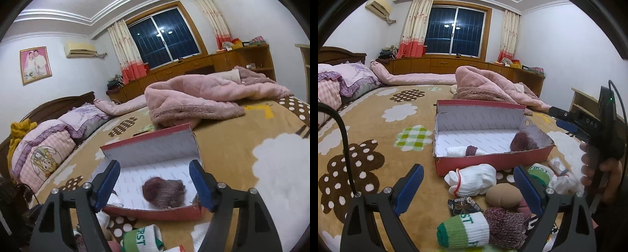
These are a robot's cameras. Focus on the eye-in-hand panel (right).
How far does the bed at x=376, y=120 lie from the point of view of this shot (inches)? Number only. 14.1
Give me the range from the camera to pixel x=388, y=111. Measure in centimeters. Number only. 42.3
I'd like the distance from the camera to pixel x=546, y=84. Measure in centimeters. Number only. 160.3
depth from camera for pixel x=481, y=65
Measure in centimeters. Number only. 209.6
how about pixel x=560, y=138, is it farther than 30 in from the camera No
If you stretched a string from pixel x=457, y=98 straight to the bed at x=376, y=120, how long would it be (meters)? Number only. 0.384
